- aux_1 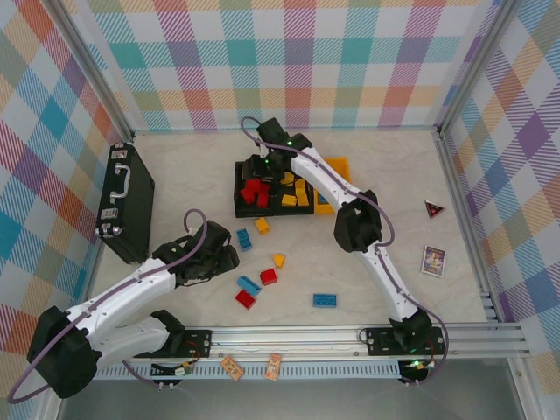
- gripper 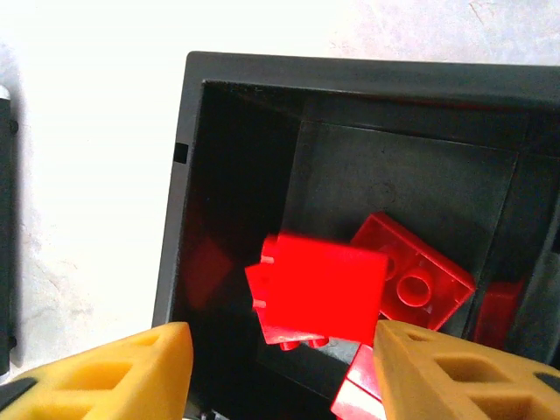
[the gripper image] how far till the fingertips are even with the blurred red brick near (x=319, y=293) About 2.1 centimeters.
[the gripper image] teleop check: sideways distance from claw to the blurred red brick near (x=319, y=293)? Right by 1.3 centimeters.
